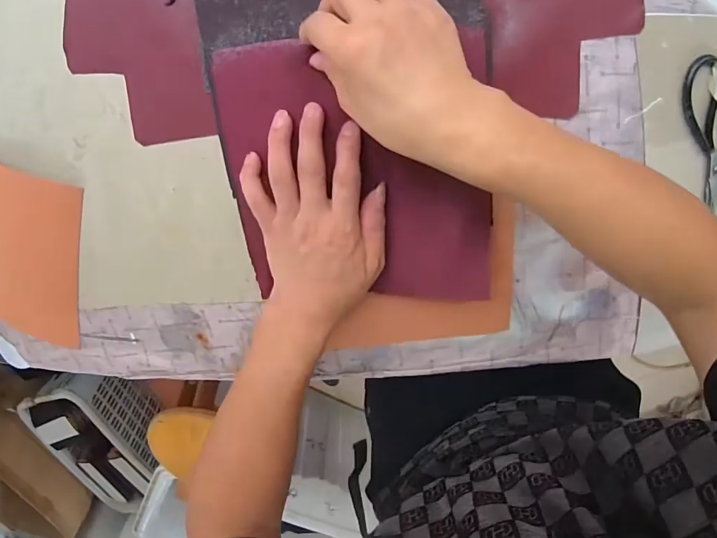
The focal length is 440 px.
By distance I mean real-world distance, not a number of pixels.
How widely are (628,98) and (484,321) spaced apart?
0.264m

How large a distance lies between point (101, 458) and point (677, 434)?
179.1 cm

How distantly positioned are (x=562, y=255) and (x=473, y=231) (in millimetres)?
105

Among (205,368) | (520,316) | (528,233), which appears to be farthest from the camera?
(205,368)

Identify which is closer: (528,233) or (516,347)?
(528,233)

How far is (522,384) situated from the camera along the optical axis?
50.6cm

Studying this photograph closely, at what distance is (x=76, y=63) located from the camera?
12.26 inches

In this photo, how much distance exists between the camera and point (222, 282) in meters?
0.414

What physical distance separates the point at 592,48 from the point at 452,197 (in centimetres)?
18.6

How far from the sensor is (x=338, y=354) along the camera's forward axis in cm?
45.7

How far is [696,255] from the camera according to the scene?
0.694 ft

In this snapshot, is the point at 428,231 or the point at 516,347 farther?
the point at 516,347

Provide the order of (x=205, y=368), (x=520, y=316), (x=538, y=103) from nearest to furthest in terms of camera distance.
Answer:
1. (x=538, y=103)
2. (x=520, y=316)
3. (x=205, y=368)

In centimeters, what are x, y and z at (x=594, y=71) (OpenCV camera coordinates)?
(20.2, -17.1, 30.6)

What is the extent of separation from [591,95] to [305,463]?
46.30 inches

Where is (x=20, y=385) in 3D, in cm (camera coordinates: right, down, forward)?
(-138.2, 47.5, 132.1)

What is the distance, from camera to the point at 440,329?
434 mm

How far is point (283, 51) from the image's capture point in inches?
12.08

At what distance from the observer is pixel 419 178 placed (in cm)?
35.8

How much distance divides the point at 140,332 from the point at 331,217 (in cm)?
28.7

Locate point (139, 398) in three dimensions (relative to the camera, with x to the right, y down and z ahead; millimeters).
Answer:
(-829, 486, 1438)

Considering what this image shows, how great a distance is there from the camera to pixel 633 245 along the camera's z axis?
0.755 ft
